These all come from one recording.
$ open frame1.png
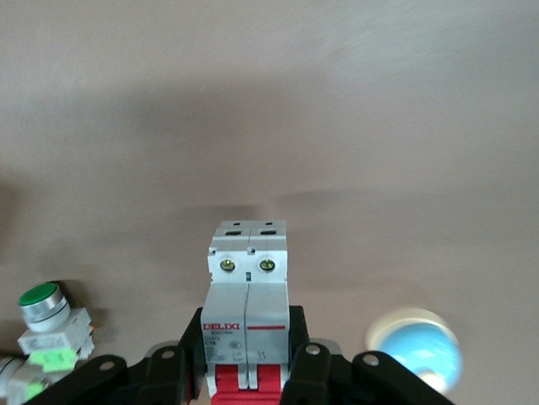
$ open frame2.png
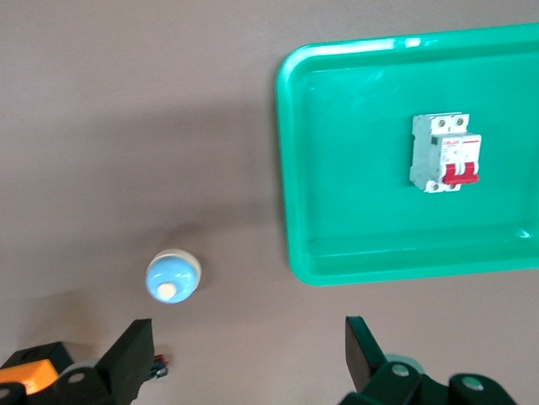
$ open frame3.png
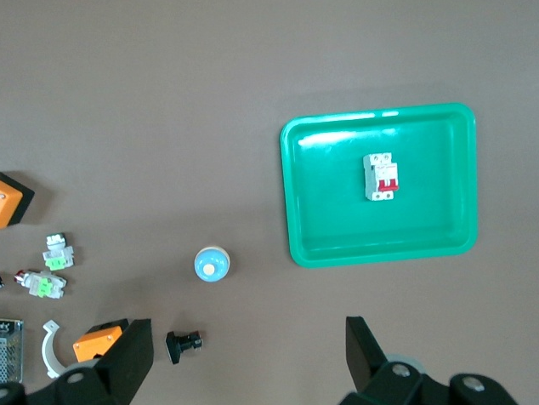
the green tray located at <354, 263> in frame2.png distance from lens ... 16 inches
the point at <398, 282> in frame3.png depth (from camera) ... 24 inches
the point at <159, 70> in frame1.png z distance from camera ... 8 inches
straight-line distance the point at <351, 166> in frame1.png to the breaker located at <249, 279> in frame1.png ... 4 inches
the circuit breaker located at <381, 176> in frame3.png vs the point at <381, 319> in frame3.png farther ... the point at <381, 319> in frame3.png
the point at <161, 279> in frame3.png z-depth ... 24 inches
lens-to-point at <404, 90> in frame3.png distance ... 23 inches
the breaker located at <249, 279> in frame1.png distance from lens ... 6 inches
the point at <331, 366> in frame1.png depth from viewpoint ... 4 inches
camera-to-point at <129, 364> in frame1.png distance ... 11 inches
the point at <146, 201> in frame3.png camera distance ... 24 inches
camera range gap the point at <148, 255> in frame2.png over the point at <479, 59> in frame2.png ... 3 inches
